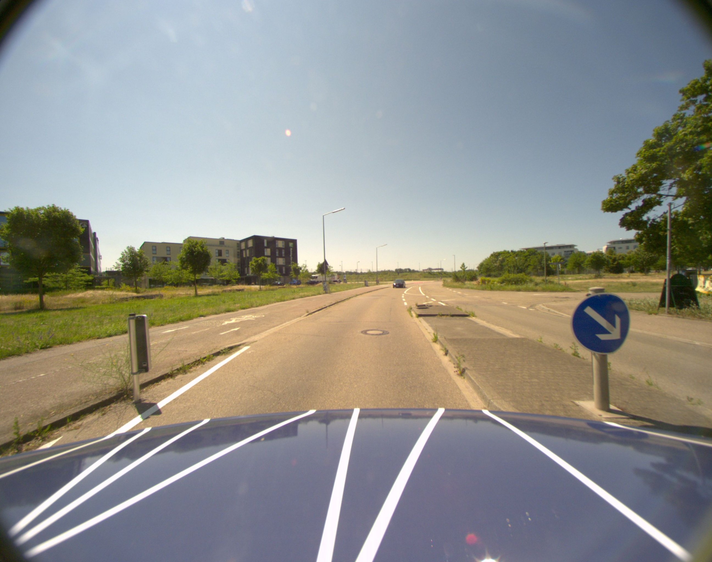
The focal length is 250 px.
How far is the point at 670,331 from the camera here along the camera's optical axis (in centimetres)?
714

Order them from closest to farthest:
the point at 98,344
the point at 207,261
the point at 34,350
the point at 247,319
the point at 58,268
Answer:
the point at 34,350, the point at 98,344, the point at 247,319, the point at 58,268, the point at 207,261

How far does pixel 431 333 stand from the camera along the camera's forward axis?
301 inches

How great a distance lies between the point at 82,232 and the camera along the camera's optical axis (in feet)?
58.6

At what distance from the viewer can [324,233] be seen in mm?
26300

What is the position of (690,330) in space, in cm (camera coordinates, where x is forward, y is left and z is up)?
(696, -929, -131)

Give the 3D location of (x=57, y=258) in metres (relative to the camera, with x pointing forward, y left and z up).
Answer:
(16.15, 19.39, 1.63)

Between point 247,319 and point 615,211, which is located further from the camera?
point 615,211

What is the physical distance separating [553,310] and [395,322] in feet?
26.4

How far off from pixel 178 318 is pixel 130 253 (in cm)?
3513

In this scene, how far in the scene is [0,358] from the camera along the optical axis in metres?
5.02

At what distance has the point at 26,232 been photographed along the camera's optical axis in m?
16.7

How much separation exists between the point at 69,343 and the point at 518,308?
57.9 ft

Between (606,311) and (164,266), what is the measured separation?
7495 centimetres

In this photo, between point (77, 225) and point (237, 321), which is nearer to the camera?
point (237, 321)

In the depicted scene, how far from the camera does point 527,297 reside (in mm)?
19869

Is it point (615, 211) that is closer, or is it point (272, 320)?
point (272, 320)

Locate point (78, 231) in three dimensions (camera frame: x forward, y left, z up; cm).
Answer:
(1750, 1951, 364)

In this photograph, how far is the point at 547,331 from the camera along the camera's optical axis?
7.74 m

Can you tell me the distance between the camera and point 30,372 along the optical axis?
15.1 feet

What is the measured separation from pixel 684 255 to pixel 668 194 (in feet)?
9.77

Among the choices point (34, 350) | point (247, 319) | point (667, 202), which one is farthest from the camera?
point (667, 202)

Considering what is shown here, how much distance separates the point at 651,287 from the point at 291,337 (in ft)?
126
